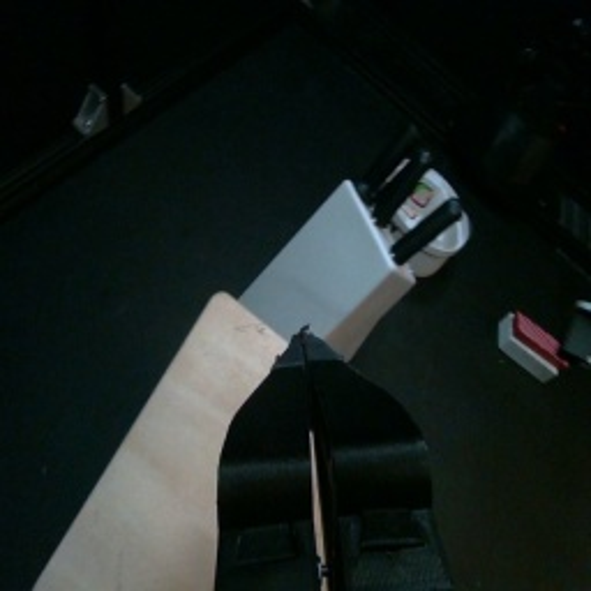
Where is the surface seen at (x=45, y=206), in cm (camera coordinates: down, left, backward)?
(-6.6, 24.0, -34.2)

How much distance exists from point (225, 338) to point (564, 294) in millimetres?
581

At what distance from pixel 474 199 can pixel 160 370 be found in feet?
1.712

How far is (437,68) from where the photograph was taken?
0.748 meters

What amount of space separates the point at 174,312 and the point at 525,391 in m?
0.424

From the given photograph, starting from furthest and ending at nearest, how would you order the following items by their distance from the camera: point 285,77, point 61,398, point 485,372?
point 285,77
point 485,372
point 61,398

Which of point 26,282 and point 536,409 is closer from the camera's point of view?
point 26,282

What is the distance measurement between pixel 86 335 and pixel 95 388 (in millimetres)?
38

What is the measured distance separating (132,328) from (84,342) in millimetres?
39

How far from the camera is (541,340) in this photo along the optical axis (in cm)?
44.6

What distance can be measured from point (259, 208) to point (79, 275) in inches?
7.69

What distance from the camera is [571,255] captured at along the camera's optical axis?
24.06 inches

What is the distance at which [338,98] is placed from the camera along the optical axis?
583mm

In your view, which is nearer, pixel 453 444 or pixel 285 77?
pixel 453 444

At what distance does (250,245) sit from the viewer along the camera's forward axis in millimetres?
402

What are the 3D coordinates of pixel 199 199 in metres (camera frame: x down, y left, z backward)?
(-0.083, 0.109, -0.406)

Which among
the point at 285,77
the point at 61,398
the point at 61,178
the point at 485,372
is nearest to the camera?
the point at 61,398

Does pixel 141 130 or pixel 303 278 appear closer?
pixel 303 278

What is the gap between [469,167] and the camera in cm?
61.1

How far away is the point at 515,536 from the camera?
0.362 meters

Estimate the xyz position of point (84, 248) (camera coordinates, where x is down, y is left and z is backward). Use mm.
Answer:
(-35, 200, -338)

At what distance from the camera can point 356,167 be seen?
1.717ft

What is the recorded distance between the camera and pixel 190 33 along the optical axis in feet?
1.542
